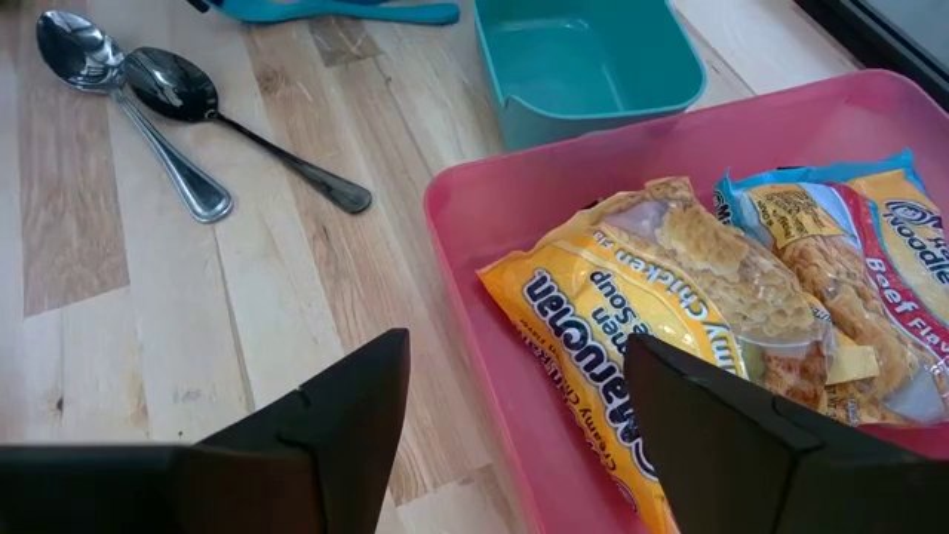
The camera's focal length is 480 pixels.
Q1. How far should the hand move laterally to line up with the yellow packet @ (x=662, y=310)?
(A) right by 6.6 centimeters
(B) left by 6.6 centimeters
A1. A

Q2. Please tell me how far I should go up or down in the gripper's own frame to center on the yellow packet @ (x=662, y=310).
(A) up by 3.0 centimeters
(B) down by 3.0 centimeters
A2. B

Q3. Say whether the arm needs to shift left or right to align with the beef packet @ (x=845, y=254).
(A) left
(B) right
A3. B

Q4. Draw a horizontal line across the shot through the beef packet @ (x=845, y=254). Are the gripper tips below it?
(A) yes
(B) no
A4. A

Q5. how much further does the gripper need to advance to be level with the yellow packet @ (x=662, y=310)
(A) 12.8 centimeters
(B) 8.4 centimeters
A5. B

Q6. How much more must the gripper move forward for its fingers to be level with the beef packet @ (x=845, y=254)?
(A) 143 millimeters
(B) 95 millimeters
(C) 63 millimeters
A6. B

